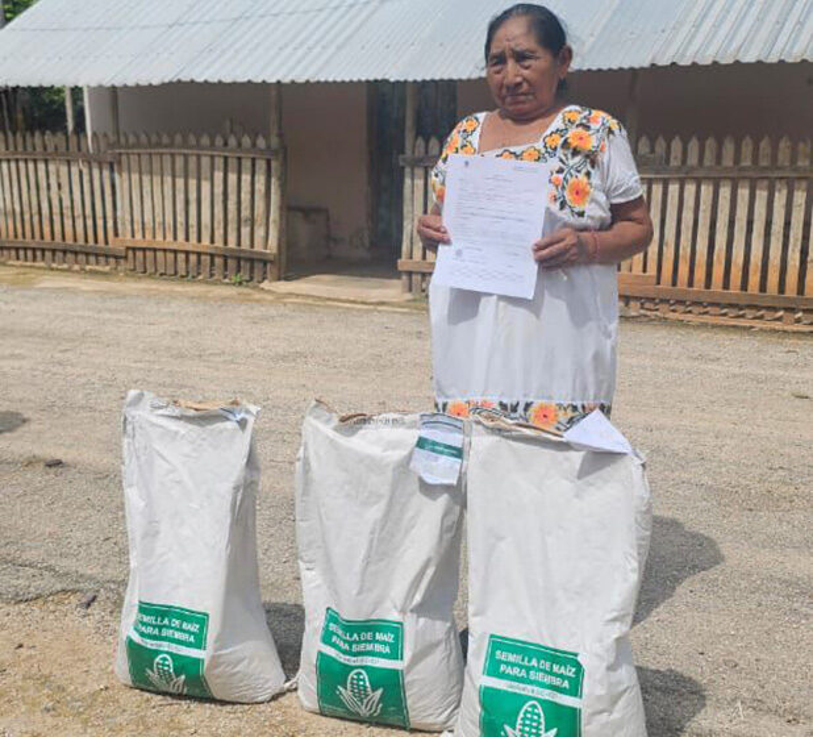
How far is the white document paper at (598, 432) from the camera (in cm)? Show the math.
Endpoints: (563, 439), (627, 439)
Actual size: about 14.7 cm
Size in pixels = 627 - 563 = 64 px
Focal length: about 970 px
Distance from the camera = focal length * actual size / size in pixels = 970 * 14.7 / 64 = 222.8 cm
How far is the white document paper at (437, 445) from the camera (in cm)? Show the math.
Endpoints: (437, 413), (437, 486)
Actual size: about 18.1 cm
Size in pixels = 486 - 413 = 73 px
Distance from the camera = focal length * actual size / size in pixels = 970 * 18.1 / 73 = 240.5 cm
